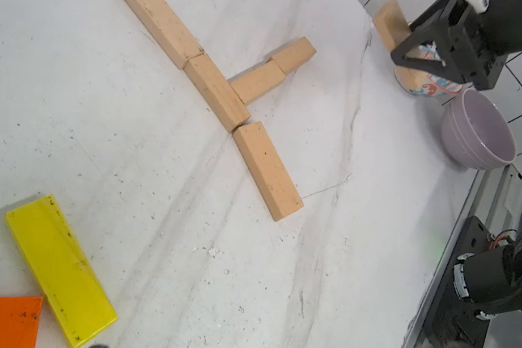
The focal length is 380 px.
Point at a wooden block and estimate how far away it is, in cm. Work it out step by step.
Pixel: (253, 140)
Edge pixels: (246, 124), (290, 214)
Apparent size = √((290 − 246)² + (214 − 124)²) = 100 px
Actual size ≈ 8.9 cm
Distance = focal length × actual size ÷ apparent size = 380 × 8.9 ÷ 100 = 33.8 cm
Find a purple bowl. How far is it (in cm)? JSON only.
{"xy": [491, 154], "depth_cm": 50.6}
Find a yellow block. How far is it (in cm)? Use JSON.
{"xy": [49, 244], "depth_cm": 23.8}
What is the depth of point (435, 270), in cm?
44.3
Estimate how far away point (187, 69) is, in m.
0.369
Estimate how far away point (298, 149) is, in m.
0.410
